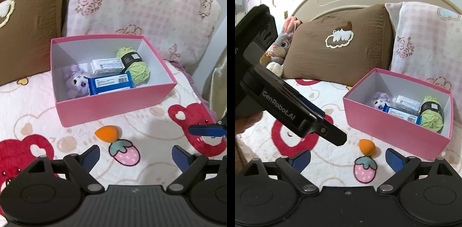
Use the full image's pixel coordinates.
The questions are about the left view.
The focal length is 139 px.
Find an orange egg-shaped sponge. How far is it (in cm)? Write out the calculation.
Pixel: (107, 134)
Opposite edges: (94, 134), (119, 134)
Apparent size = 119 - 94 = 25 px
Physical size ~ 5.5 cm
Depth = focal length * physical size / apparent size = 139 * 5.5 / 25 = 30.6 cm
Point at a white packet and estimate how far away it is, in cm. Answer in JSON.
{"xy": [107, 65], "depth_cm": 34.8}
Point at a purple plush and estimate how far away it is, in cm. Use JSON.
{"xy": [76, 82], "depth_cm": 31.3}
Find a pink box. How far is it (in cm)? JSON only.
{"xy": [114, 106], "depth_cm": 30.1}
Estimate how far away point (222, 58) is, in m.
0.567
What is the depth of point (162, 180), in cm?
30.3
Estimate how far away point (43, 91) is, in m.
0.309
